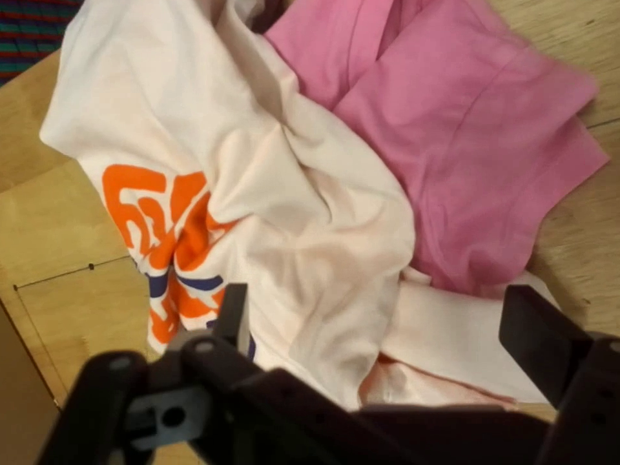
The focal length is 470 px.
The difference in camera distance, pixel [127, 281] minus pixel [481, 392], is 0.142 m.
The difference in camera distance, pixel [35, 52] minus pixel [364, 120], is 0.846 m.
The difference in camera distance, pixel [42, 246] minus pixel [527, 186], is 0.165 m.
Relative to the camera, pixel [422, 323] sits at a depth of 0.191 m.
